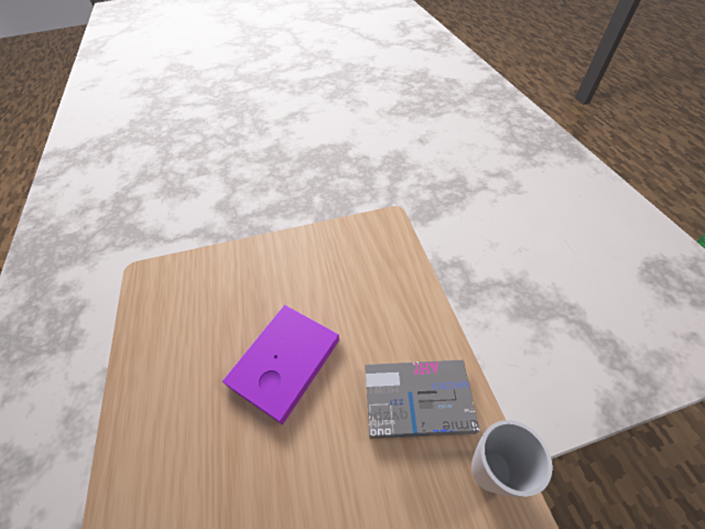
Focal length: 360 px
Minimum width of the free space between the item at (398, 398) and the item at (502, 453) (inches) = 0.6 inches
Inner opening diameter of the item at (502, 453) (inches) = 2.0 inches
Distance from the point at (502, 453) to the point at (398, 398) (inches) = 4.5 inches
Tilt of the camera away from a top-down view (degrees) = 37 degrees
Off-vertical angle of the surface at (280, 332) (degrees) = 90 degrees
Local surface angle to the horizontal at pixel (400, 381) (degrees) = 0 degrees
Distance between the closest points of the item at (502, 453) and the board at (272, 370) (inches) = 7.4 inches
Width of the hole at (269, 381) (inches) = 1.0 inches
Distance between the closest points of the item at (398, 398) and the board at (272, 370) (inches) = 1.9 inches
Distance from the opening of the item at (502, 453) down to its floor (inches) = 3.0 inches
